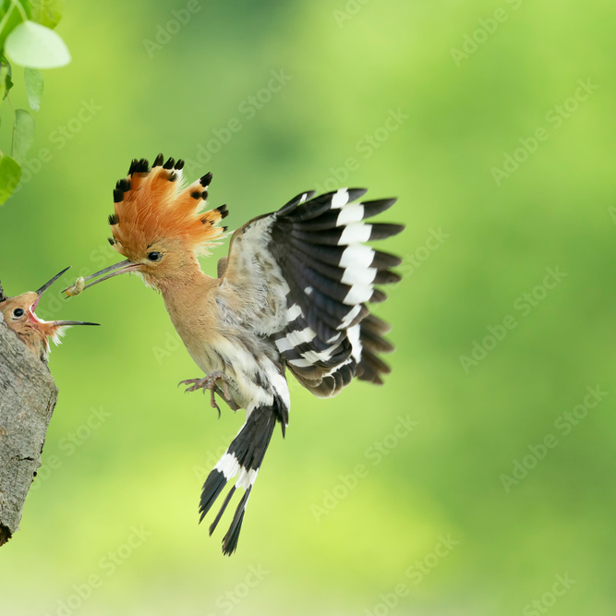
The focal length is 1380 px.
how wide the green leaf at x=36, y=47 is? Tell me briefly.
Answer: Something like 3.0 centimetres.
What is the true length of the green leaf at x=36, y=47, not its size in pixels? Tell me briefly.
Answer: 4.5 centimetres.
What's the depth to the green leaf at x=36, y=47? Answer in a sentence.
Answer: It's 95.5 centimetres away.
